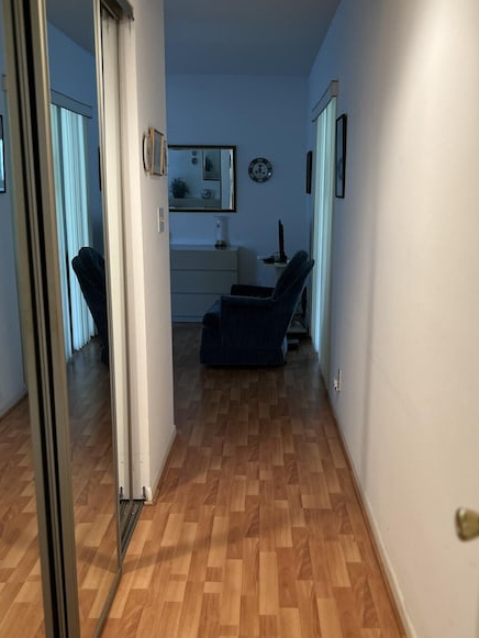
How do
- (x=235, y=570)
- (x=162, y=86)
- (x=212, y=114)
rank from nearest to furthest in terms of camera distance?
(x=235, y=570) < (x=162, y=86) < (x=212, y=114)

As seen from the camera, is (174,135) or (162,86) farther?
(174,135)

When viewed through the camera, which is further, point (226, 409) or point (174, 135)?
point (174, 135)

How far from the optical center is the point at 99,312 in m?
2.35

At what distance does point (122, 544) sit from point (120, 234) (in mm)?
1248

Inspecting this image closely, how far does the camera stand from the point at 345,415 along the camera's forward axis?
12.8ft

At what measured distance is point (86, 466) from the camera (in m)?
2.24

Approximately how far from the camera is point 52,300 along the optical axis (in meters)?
1.78

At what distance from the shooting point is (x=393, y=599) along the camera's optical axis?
2.38 meters

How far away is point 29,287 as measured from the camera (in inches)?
68.5

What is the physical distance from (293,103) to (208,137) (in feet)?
3.29

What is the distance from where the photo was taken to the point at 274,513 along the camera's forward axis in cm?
310

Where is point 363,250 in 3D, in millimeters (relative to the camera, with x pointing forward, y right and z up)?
(3345, 600, 329)

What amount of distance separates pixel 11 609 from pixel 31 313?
764mm

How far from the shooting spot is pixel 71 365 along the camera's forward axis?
6.85 ft

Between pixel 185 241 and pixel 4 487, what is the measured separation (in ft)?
20.8

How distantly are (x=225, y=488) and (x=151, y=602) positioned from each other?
3.23ft

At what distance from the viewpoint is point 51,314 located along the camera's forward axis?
1.79 m

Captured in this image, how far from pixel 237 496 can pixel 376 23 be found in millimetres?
2237

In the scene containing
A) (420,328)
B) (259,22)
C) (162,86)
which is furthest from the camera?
(259,22)

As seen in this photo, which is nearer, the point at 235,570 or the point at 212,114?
the point at 235,570

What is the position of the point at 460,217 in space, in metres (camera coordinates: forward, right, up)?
(1.72, 0.55, 0.25)

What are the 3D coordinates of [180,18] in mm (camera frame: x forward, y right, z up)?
(5074, -416, 2145)
